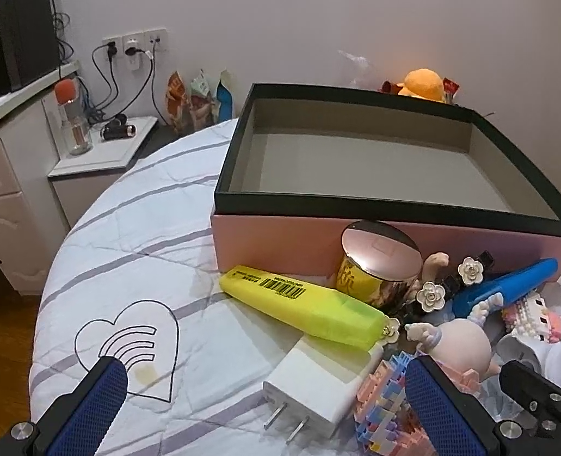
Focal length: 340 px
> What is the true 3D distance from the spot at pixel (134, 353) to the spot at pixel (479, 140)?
Straight line: 42.1 centimetres.
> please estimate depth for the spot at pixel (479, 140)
Around 35.5 centimetres.
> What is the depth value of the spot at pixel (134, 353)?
16.2 centimetres, roughly.
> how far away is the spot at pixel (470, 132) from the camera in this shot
37.2 centimetres from the camera.
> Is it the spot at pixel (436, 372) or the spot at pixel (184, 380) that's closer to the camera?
the spot at pixel (436, 372)
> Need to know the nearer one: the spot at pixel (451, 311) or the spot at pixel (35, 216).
Looks like the spot at pixel (451, 311).
